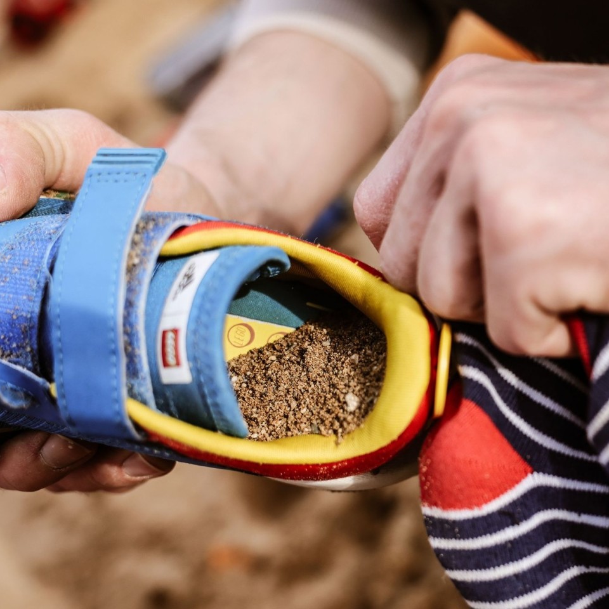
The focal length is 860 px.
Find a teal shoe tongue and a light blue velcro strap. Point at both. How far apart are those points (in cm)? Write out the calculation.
Teal shoe tongue: at (200, 332), depth ≈ 22.4 cm
Light blue velcro strap: at (98, 290), depth ≈ 22.5 cm
Gap across the image ≈ 2.9 cm
Depth gap = 22.5 - 22.4 = 0.1 cm
Straight-line distance = √(gap across the image² + depth gap²) = √(2.9² + 0.1²) = 2.9 cm
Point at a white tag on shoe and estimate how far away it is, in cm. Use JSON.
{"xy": [180, 320], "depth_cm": 22.7}
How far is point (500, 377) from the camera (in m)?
0.23
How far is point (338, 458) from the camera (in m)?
0.23
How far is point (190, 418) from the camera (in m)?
0.24
